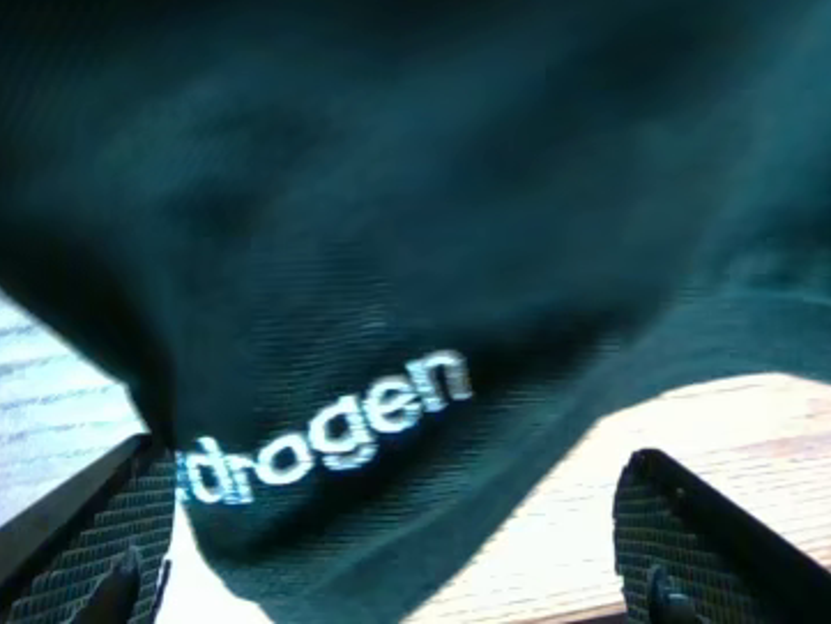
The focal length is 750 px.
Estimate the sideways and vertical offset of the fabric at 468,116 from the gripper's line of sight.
0.008 meters to the right and 0.046 meters up
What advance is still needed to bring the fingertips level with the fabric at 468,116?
Approximately 0.007 meters
